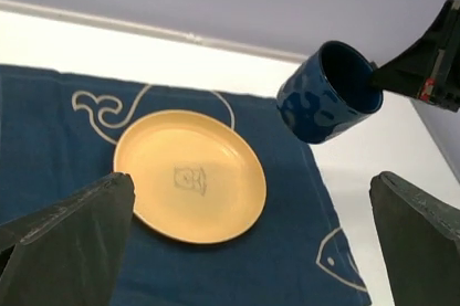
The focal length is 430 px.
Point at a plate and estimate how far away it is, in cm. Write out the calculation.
Pixel: (196, 173)
Edges: (161, 112), (222, 241)
Size in the image = sqrt((222 - 161)^2 + (241 - 112)^2) = 143 px
Physical size: about 19.4 cm
Depth = focal length * physical size / size in the image = 430 * 19.4 / 143 = 58.3 cm
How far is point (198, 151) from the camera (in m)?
0.595
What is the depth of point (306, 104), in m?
0.459
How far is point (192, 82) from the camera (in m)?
0.685
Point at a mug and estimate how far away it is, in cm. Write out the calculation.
Pixel: (328, 96)
Edges: (290, 130), (367, 62)
Size in the image = sqrt((367 - 290)^2 + (130 - 62)^2) = 103 px
Physical size: about 11.3 cm
Depth = focal length * physical size / size in the image = 430 * 11.3 / 103 = 47.2 cm
